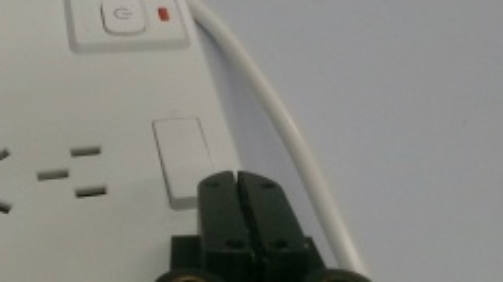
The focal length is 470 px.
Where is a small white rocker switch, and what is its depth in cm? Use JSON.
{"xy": [183, 157], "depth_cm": 12.7}
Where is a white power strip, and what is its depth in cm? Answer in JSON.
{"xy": [56, 195], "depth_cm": 11.7}
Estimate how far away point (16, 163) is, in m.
0.12
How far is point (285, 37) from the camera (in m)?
0.20
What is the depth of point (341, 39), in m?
0.20
